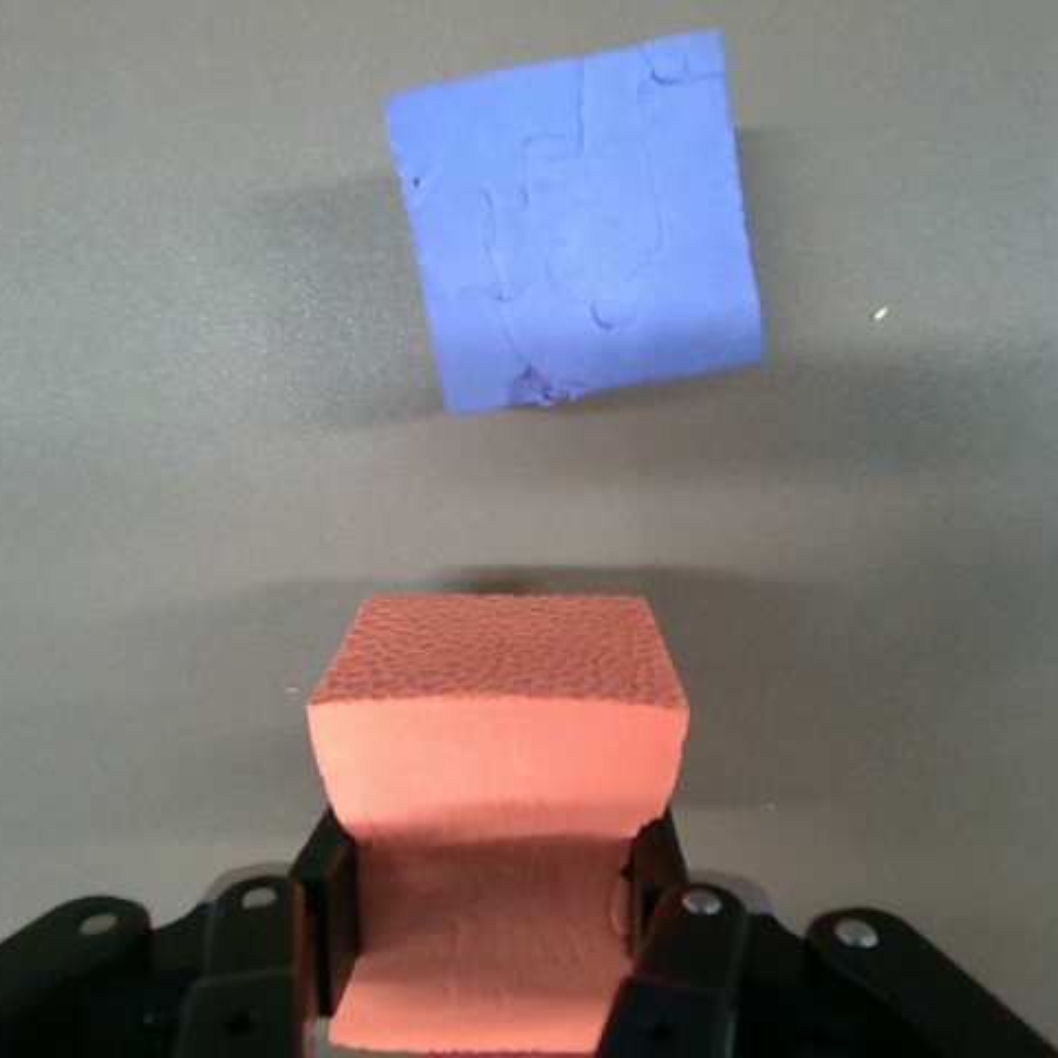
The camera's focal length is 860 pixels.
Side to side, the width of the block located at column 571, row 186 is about 59 mm.
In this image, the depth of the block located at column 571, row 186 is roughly 151 mm.
